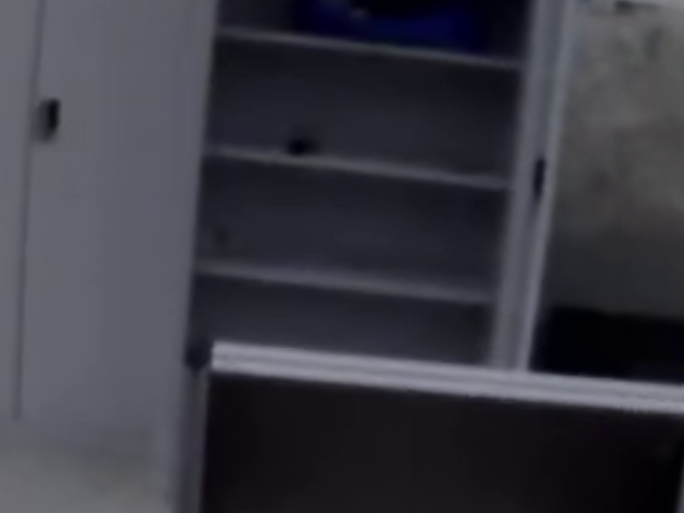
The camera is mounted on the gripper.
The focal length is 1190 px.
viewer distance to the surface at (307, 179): 12 feet
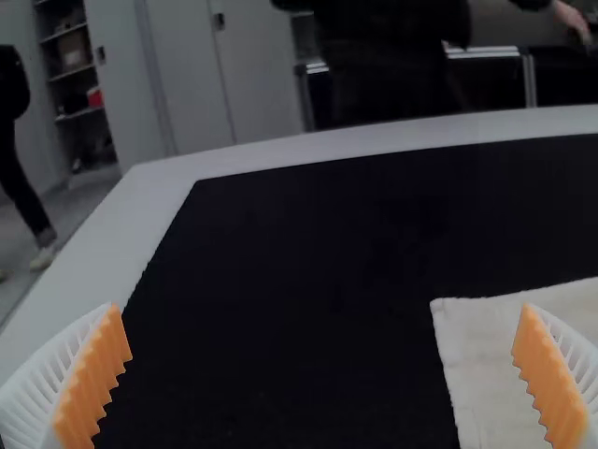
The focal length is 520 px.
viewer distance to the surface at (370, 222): 2 feet
